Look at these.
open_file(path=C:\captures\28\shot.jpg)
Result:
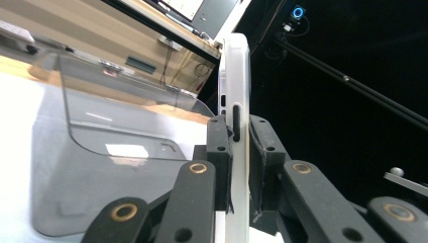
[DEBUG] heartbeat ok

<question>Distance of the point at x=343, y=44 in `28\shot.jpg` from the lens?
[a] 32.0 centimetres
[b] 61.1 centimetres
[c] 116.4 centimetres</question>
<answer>c</answer>
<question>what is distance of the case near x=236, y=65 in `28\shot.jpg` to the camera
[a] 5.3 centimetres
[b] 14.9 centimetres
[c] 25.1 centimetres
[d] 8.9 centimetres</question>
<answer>d</answer>
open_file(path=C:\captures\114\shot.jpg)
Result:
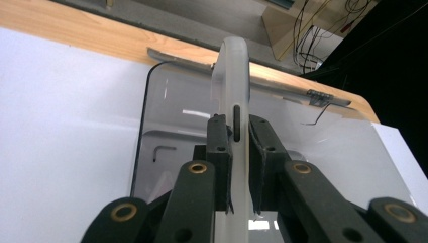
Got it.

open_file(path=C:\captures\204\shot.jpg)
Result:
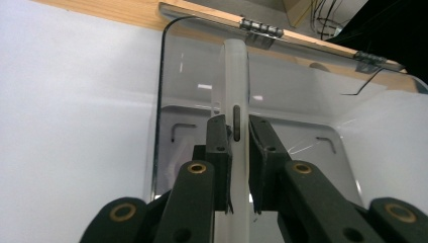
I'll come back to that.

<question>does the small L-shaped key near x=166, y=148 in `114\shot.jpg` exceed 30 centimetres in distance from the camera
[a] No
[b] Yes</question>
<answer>a</answer>
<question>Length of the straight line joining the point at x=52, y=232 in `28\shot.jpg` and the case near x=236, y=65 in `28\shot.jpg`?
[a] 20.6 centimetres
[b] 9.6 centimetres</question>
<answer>a</answer>
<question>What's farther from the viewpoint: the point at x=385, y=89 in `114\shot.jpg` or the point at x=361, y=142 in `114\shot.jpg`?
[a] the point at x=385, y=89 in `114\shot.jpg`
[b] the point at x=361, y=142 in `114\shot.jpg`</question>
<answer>a</answer>
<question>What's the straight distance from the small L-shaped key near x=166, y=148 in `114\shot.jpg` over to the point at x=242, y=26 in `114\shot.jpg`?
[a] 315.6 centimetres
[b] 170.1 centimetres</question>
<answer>b</answer>
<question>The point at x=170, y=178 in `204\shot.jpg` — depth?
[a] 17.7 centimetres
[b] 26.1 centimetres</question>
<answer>a</answer>
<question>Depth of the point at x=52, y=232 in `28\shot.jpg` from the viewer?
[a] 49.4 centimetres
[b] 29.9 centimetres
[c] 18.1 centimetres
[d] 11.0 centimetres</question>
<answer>c</answer>
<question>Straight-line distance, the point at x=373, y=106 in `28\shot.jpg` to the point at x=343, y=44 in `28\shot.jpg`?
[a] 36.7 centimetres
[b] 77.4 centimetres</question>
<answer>a</answer>
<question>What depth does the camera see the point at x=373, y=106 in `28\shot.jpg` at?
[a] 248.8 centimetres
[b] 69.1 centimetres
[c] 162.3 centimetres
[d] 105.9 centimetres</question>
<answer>d</answer>
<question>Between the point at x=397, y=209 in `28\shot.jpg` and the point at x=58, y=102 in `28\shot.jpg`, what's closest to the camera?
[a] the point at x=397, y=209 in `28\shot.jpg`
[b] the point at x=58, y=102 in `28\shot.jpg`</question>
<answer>a</answer>
